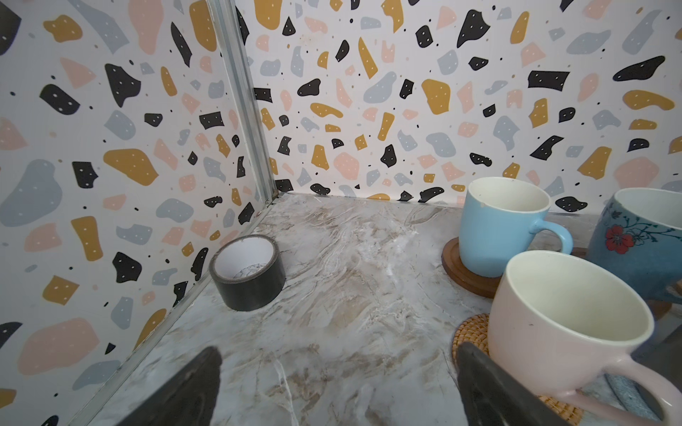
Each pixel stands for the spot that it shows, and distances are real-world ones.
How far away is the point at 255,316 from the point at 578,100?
56.8 cm

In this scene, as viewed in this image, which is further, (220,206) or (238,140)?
(238,140)

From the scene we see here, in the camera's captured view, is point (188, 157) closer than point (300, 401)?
No

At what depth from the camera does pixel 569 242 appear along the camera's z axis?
0.766 feet

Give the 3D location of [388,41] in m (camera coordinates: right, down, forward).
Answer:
(0.086, -0.284, 0.395)

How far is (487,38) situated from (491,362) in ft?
1.490

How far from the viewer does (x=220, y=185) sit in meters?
0.465

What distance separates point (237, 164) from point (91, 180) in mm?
249

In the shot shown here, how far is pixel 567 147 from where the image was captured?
409mm

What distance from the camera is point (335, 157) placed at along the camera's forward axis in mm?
525

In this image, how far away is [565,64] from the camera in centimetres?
35.7

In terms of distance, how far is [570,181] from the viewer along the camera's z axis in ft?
1.426

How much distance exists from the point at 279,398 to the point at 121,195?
11.92 inches

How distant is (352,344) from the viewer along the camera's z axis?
0.270 metres

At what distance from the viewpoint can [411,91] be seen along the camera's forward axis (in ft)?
1.393

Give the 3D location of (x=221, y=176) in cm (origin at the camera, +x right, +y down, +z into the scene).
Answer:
(-22.4, -8.7, 46.5)
